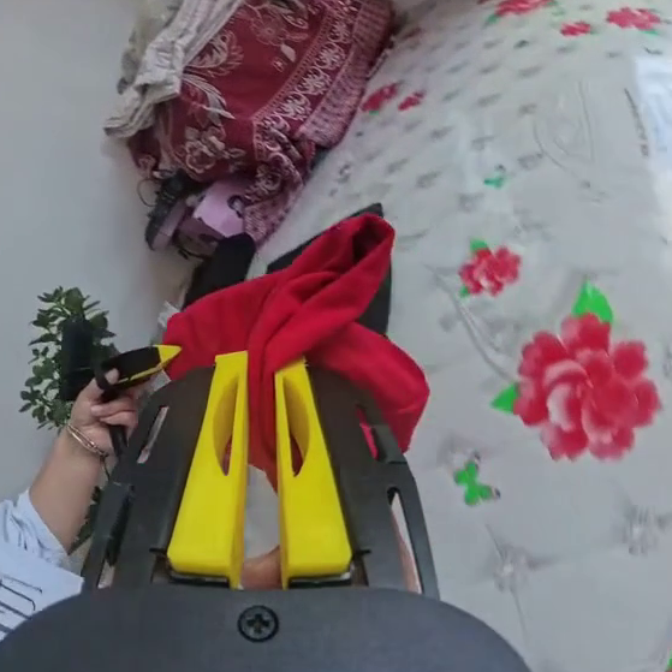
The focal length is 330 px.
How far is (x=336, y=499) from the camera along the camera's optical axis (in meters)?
0.070

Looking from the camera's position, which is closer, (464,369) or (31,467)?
(464,369)

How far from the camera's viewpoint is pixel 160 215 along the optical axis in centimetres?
93.9

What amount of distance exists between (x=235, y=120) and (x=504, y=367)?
0.828 meters

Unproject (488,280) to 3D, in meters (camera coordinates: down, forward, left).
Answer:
(-0.067, 0.396, -0.187)

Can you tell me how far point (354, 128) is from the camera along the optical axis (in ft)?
2.874

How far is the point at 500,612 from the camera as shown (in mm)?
212

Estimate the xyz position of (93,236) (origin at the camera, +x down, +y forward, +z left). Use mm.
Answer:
(-374, 940, 822)

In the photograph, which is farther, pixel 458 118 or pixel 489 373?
pixel 458 118

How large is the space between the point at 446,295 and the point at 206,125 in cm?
75.3

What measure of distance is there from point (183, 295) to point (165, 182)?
0.417 m

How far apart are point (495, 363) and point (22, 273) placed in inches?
49.50

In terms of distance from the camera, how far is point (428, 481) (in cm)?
32.6

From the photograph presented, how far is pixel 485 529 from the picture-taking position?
26.6 centimetres

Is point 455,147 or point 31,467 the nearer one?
point 455,147

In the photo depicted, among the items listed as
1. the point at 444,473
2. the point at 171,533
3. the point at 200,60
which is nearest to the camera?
the point at 171,533

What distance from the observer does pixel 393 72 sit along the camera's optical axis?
2.881 ft

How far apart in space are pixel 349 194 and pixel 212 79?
0.535 m

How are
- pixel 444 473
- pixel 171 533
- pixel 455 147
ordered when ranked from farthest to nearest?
pixel 455 147, pixel 444 473, pixel 171 533

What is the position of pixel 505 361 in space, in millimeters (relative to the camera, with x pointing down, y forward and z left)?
(23, 338, -178)

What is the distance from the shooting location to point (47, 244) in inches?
32.22

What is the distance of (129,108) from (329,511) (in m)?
1.250

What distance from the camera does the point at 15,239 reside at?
2.380 feet
